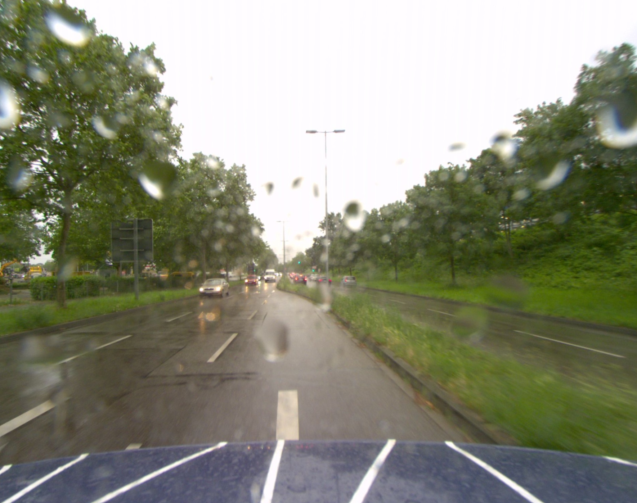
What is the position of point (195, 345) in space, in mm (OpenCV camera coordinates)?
(-3079, 2331, 7635)

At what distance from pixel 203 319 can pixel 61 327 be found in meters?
4.74

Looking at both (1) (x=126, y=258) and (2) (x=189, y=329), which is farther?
(1) (x=126, y=258)

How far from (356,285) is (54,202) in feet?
113

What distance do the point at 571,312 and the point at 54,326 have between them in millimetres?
18301

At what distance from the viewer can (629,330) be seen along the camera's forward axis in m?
10.4

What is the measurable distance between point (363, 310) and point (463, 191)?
2067cm

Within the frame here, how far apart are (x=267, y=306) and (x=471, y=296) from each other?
1184 cm

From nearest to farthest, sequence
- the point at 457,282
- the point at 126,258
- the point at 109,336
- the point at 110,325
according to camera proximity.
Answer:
the point at 109,336, the point at 110,325, the point at 126,258, the point at 457,282

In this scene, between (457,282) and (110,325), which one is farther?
(457,282)

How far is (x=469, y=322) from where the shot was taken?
12.4m

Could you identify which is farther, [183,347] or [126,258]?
[126,258]

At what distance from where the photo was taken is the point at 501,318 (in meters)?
16.2

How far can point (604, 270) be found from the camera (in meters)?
22.0

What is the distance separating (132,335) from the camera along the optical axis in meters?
8.98

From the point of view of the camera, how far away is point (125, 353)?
22.3 ft

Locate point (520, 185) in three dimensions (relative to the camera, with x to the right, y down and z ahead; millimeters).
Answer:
(16699, -5412, 30365)

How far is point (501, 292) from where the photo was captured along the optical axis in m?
22.9

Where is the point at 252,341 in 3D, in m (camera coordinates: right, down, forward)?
(-1.74, 2.32, 8.08)

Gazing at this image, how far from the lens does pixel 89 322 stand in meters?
11.1

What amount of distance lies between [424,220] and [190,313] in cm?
1991

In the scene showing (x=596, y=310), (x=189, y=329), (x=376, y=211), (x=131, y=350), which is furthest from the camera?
(x=376, y=211)

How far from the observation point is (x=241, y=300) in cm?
2062
